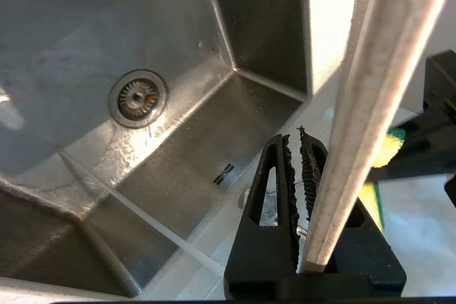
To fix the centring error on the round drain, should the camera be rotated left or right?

left

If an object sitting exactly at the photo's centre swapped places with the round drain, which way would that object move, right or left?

left

